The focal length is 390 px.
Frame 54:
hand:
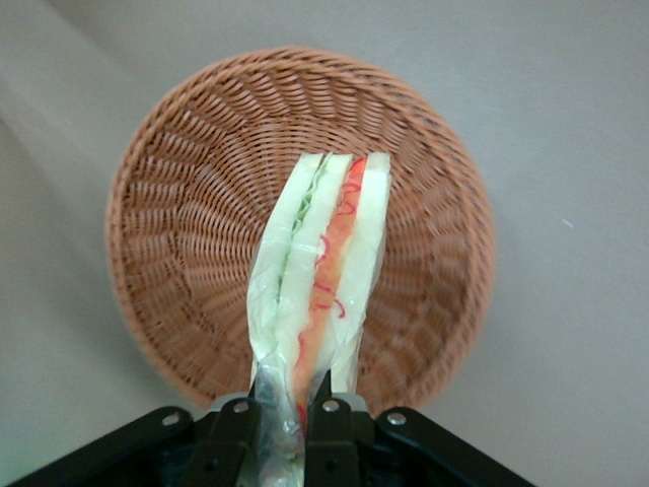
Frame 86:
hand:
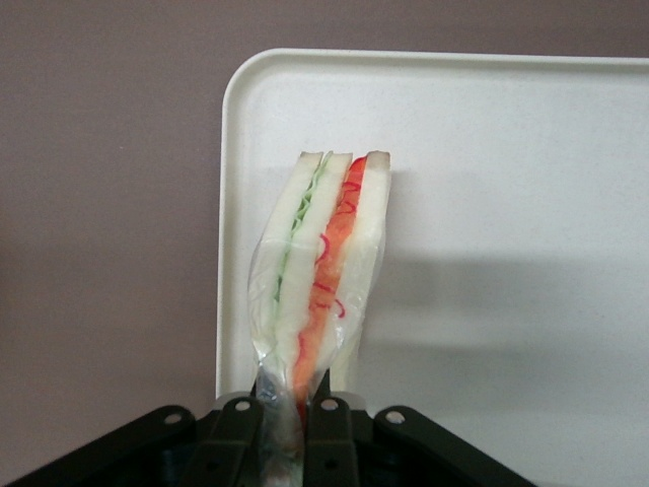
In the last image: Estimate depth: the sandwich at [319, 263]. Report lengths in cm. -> Around 15.3 cm.
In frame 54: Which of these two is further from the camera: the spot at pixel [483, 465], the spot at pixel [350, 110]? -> The spot at pixel [350, 110].
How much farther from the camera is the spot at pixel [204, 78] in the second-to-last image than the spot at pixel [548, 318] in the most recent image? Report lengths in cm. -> 4.3 cm.
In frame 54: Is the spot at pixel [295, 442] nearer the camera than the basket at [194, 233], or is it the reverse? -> The spot at pixel [295, 442].
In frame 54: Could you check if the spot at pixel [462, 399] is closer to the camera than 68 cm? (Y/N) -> Y.
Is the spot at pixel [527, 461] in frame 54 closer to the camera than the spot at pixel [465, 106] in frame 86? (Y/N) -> N.
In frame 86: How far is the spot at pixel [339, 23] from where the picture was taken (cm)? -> Around 22.4 cm.
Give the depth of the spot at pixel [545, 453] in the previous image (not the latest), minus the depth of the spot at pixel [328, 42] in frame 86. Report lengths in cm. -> 11.2 cm.
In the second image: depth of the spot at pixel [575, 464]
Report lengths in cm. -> Around 24.0 cm.
